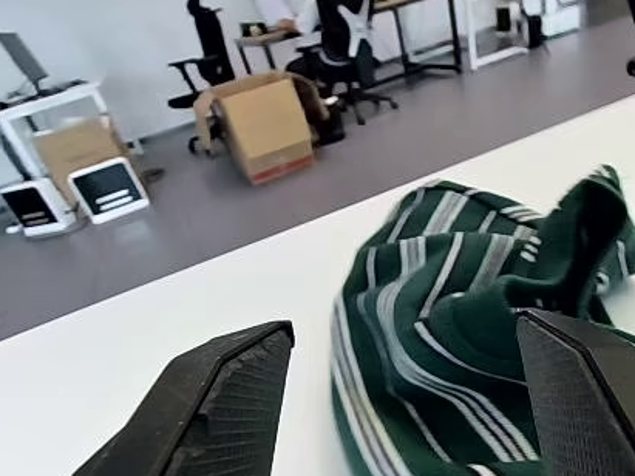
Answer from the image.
The distance from the camera to the point at <505, 246> comes out to 27 centimeters.
The point at <589, 410> lies at roughly 6 centimeters from the camera.
The camera is separated from the point at <502, 218> by 31 centimeters.
The distance of the point at <246, 462> from the point at <589, 410> is about 5 centimeters.
The 3D distance between the point at <505, 246> and the point at <502, 218> comes to 5 centimeters.
From where the picture was taken, the point at <397, 416> is about 21 centimeters away.
Measured from the camera, the point at <246, 462> is 7 centimeters away.
In camera coordinates, the point at <314, 459> has a depth of 21 centimeters.
